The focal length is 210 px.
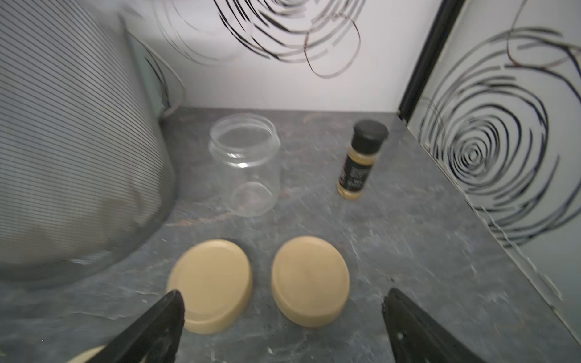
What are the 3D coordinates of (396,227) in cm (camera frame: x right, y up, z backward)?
(14.4, -5.8, -28.7)

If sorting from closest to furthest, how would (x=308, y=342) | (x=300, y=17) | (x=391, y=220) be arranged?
(x=308, y=342) < (x=391, y=220) < (x=300, y=17)

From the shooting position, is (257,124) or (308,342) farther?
(257,124)

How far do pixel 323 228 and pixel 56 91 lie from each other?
0.277 meters

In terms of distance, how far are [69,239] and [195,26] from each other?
43.9cm

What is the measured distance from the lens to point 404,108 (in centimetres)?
53.7

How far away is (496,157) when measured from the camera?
338 millimetres

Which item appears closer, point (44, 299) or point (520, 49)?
point (44, 299)

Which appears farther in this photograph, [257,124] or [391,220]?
[391,220]

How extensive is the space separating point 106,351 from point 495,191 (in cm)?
47.1

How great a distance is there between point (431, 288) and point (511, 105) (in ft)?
0.952

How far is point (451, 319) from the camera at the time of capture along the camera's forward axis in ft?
0.696

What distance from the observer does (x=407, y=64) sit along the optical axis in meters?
0.490

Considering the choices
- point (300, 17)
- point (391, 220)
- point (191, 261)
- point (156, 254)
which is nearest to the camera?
point (191, 261)

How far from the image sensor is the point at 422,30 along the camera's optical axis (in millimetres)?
449

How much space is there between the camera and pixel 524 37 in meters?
0.304

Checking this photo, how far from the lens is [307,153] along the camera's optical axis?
1.298 ft

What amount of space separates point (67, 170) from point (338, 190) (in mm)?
303

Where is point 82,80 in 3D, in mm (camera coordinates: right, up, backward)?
(-155, 70, -149)

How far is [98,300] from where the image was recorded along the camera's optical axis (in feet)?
0.668

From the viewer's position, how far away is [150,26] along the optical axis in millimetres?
433

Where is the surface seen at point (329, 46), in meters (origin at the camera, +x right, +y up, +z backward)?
(0.088, 0.282, -0.466)

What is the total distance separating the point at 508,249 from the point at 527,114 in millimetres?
183
